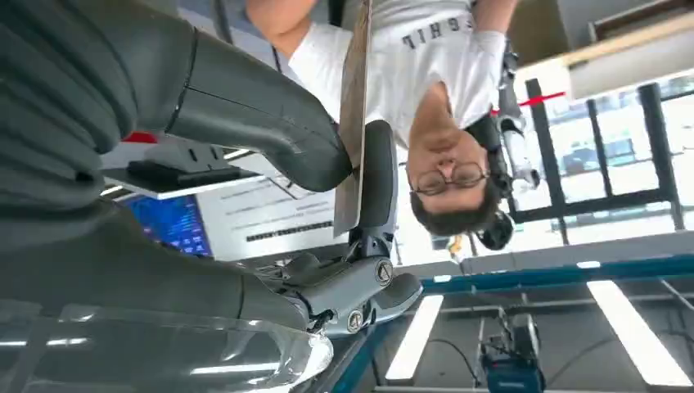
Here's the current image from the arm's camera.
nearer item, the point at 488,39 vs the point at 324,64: The point at 324,64
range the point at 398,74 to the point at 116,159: 95.2 cm
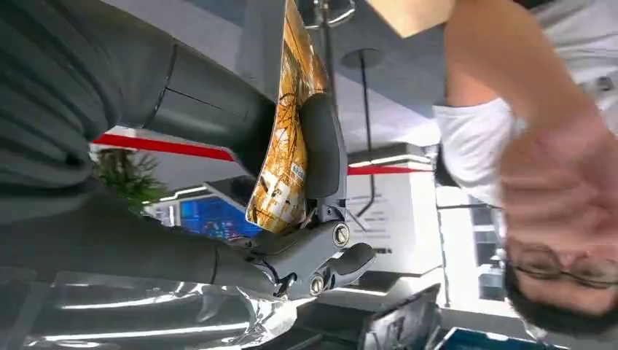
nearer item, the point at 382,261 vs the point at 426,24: The point at 426,24
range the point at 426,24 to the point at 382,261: 491.5 cm
